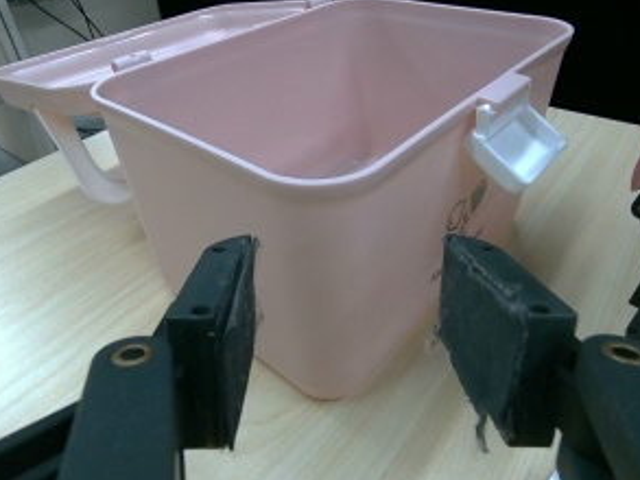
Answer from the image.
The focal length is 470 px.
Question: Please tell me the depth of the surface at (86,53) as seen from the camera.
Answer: 35 centimeters

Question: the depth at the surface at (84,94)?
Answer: 25 centimeters

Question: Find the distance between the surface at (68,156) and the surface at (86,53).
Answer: 10 centimeters

